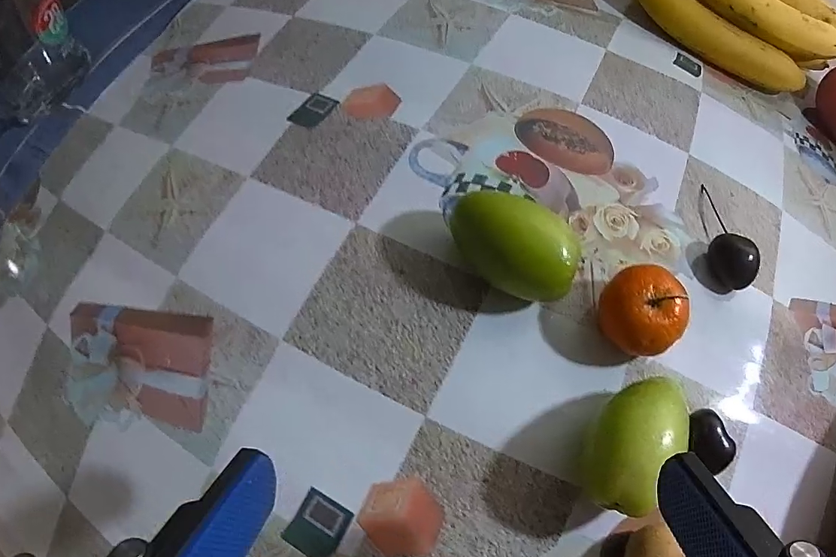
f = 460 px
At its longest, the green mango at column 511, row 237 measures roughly 0.053 meters.
